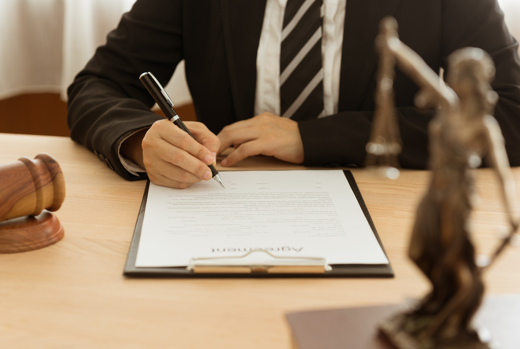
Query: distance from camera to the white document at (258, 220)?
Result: approximately 0.574 metres
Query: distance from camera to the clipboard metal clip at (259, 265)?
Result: approximately 0.502 metres
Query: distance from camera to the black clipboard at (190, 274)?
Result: approximately 0.501 metres
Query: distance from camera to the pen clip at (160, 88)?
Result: approximately 0.668 metres
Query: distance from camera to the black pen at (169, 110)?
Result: approximately 0.660 metres
